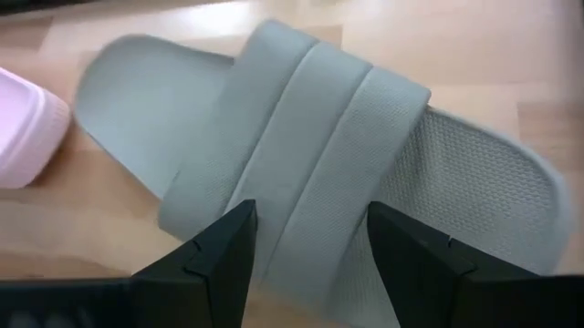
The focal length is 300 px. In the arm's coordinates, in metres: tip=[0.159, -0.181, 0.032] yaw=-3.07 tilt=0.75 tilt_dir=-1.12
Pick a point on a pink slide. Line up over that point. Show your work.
Pink slide: pixel (35, 113)
Spot straight below the gripper: (319, 211)
Gap right in the picture ≈ -0.191 m
Gap up in the picture ≈ 0.074 m
Picture right, in the arm's axes = (cos(yaw), sin(yaw)) = (cos(-3.07), sin(-3.07)) = (-0.997, -0.072)
Picture up, in the arm's axes = (-sin(yaw), cos(yaw)) = (0.072, -0.997)
Move = gap right × picture right + gap up × picture up = -0.191 × (-0.997, -0.072) + 0.074 × (0.072, -0.997) = (0.196, -0.060) m
New position = tip + move = (0.159, -0.181) + (0.196, -0.060) = (0.355, -0.241) m
Length of the move = √(0.196² + (-0.060)²) = 0.205 m
Lined up before moving (within 0.02 m)? 0.205 ≥ 0.02, so no
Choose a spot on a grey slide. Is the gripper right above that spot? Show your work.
Grey slide: pixel (286, 127)
Spot straight below the gripper: (319, 211)
Gap right in the picture ≈ -0.008 m
Gap up in the picture ≈ 0.030 m
Picture right, in the arm's axes = (cos(yaw), sin(yaw)) = (cos(-3.07), sin(-3.07)) = (-0.997, -0.072)
Picture up, in the arm's axes = (-sin(yaw), cos(yaw)) = (0.072, -0.997)
Move = gap right × picture right + gap up × picture up = -0.008 × (-0.997, -0.072) + 0.030 × (0.072, -0.997) = (0.010, -0.029) m
New position = tip + move = (0.159, -0.181) + (0.010, -0.029) = (0.169, -0.210) m
Length of the move = √(0.010² + (-0.029)²) = 0.031 m
Lined up (within 0.02 m)? 0.031 ≥ 0.02, so no
